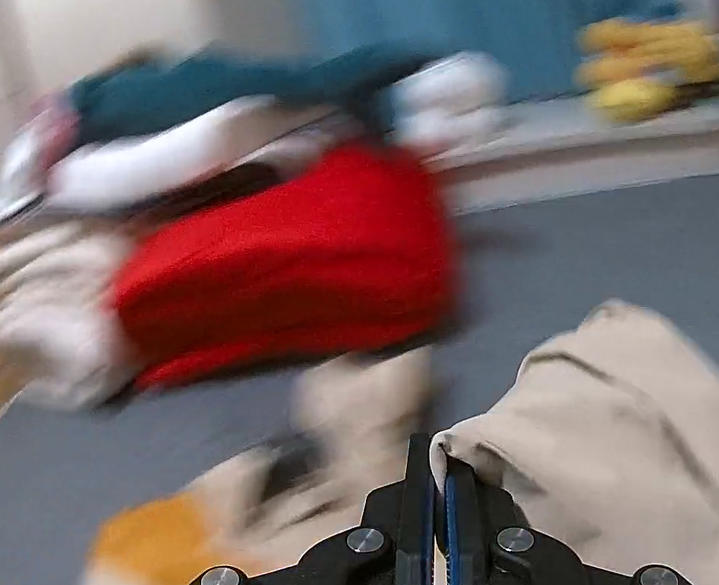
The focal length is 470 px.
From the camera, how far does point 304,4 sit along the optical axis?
1.43 metres

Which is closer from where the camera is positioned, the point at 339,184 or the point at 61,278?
the point at 339,184

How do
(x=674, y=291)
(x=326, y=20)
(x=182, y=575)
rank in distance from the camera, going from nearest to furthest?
1. (x=182, y=575)
2. (x=674, y=291)
3. (x=326, y=20)

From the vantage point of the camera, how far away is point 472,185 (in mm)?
998

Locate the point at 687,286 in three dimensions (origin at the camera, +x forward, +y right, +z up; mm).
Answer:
(518, 439, 15)

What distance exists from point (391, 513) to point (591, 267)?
26.11 inches

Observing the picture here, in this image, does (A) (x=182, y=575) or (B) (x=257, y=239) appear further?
(B) (x=257, y=239)

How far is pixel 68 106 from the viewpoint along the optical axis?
0.78 metres

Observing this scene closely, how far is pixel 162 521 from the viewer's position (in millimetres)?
456

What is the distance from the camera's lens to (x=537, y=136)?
91.6 centimetres

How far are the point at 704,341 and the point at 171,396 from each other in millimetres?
791

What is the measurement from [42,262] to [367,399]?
2.459 feet

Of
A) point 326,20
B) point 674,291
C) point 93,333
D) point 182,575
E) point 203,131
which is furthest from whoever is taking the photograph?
point 326,20

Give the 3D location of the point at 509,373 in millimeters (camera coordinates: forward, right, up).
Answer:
(515, 172, -93)

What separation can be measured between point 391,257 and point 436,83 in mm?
616

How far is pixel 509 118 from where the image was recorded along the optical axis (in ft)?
4.02

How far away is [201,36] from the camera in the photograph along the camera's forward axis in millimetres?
976

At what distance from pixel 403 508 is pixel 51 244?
3.015 feet

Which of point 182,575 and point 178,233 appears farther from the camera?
point 178,233

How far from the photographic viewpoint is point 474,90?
3.179 ft

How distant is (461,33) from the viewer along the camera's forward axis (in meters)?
1.39

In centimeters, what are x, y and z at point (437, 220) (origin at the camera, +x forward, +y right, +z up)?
(68.0, 11.4, 10.7)

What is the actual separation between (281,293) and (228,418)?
204 mm
